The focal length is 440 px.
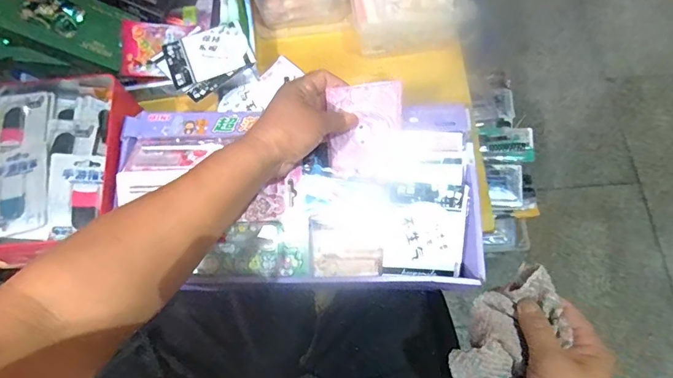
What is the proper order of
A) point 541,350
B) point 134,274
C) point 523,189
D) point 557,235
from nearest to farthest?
point 134,274 < point 541,350 < point 523,189 < point 557,235

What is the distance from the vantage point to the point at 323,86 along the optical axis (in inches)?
16.90

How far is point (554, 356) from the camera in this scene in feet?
1.09

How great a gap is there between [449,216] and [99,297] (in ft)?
1.06

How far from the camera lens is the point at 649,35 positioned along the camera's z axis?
117.4 cm

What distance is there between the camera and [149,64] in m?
0.56

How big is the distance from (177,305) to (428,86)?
0.41m

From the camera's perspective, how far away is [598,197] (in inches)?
39.89

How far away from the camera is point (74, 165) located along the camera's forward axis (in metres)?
0.48

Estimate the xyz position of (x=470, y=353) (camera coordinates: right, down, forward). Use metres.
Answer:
(0.108, 0.133, 0.358)

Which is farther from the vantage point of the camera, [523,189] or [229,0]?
[523,189]

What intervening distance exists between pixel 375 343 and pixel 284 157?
0.25 m

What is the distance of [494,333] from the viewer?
358mm

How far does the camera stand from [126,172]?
0.46 metres

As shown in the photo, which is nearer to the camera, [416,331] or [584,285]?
[416,331]

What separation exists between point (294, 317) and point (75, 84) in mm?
379

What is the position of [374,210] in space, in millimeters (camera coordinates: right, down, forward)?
(41, 23, 476)

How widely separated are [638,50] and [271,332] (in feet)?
3.92

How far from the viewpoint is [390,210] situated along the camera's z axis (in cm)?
47.2

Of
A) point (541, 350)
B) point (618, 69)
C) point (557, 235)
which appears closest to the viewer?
point (541, 350)

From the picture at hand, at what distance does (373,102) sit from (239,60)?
0.20 m

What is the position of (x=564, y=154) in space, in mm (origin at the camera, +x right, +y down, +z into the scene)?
(530, -81, 1034)
